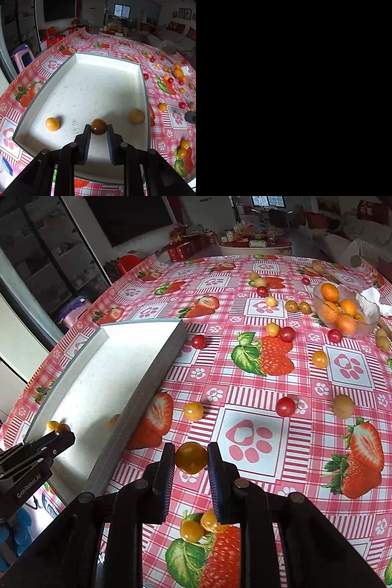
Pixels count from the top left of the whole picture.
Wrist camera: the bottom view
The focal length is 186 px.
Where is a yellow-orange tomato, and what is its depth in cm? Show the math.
Position in the image: (190, 457)
Endpoints: (179, 469), (202, 446)
Span in the image = sqrt((202 - 179)^2 + (469 - 446)^2) = 33 px
Actual span: about 2.2 cm
Depth = focal length * actual span / span in the image = 186 * 2.2 / 33 = 12.4 cm
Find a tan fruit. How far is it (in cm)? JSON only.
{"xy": [343, 406], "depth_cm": 13.6}
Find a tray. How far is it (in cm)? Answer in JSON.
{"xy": [164, 356], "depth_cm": 23.2}
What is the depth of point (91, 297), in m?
1.524
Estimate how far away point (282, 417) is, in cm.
17.3
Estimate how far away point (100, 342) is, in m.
0.348
